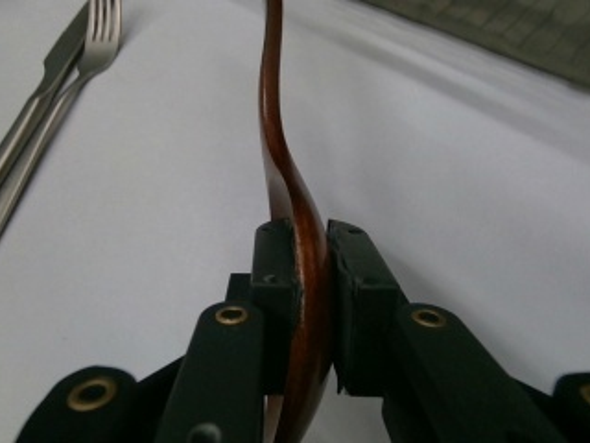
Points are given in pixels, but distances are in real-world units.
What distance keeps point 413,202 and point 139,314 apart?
10.9 cm

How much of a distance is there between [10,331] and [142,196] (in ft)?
0.242

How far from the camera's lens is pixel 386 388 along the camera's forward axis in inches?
2.85

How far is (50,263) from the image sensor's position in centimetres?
16.2

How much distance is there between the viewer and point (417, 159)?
15.9 centimetres

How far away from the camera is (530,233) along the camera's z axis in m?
0.139

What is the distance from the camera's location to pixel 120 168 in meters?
0.181

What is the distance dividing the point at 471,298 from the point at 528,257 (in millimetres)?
24

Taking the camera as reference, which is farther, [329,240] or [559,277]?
[559,277]

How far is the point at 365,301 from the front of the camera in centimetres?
7.1

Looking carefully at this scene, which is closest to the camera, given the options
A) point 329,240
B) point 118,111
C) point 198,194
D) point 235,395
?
point 235,395

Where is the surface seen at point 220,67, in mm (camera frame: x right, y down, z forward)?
(-39, -80, 204)

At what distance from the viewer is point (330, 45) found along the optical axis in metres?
0.199

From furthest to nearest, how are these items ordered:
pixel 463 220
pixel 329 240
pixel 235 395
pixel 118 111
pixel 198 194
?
pixel 118 111
pixel 198 194
pixel 463 220
pixel 329 240
pixel 235 395

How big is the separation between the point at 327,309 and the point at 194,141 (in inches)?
5.05

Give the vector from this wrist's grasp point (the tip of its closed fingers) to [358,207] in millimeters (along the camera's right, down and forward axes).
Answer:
(23, -12, 40)

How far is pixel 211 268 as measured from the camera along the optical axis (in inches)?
5.89

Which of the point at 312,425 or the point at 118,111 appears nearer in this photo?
the point at 312,425

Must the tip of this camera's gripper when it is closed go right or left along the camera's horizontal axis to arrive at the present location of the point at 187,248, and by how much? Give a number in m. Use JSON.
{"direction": "left", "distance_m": 0.043}

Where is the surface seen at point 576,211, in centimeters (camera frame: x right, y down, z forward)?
(9.4, -0.3, 14.0)

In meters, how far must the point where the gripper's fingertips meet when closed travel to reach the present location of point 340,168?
0.059

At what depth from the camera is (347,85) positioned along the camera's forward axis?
18.4 centimetres

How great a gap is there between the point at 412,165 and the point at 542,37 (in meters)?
0.084

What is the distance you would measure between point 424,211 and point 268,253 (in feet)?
0.274

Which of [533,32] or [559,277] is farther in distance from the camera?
[533,32]

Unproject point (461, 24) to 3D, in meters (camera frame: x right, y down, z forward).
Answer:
(0.074, -0.088, 0.184)

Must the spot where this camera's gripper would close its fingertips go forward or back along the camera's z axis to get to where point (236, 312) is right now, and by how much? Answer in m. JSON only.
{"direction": "back", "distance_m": 0.042}
